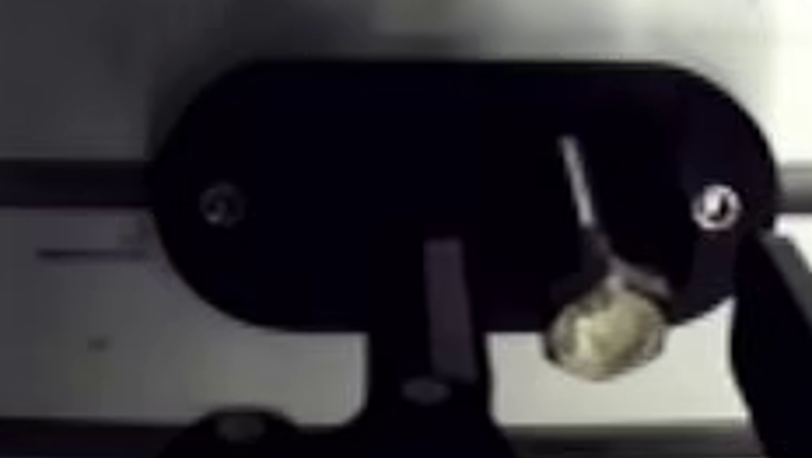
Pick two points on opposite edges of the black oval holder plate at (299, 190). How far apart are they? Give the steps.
Real size: about 10.5 cm
Opposite edges: (148, 195), (778, 195)
Size in the image = 778 - 148 = 630 px
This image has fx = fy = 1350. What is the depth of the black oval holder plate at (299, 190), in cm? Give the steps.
Distance = focal length * real size / size in the image = 1350 * 10.5 / 630 = 22.5 cm
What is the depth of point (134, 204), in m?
0.23
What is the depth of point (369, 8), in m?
0.22
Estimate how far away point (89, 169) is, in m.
0.23
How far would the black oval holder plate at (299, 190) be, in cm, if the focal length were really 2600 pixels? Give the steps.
Distance = focal length * real size / size in the image = 2600 * 10.5 / 630 = 43.3 cm
